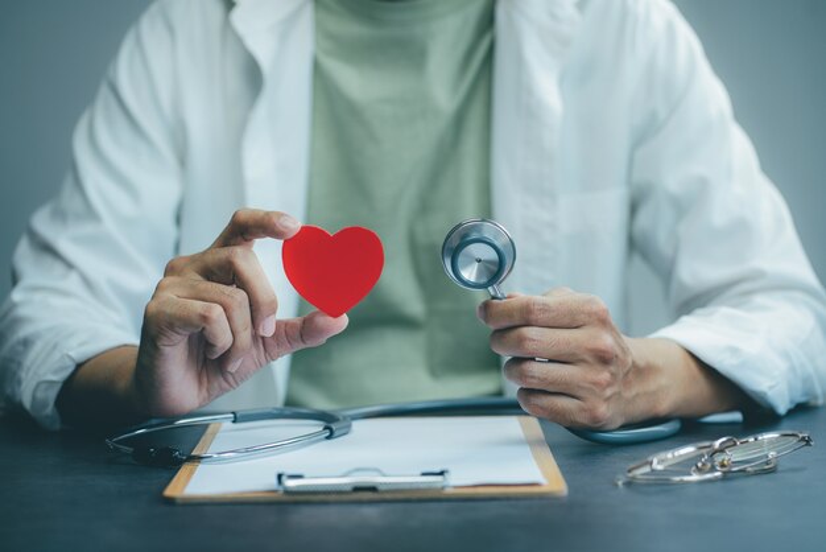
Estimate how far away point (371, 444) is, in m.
0.808
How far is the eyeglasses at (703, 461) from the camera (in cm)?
89.6
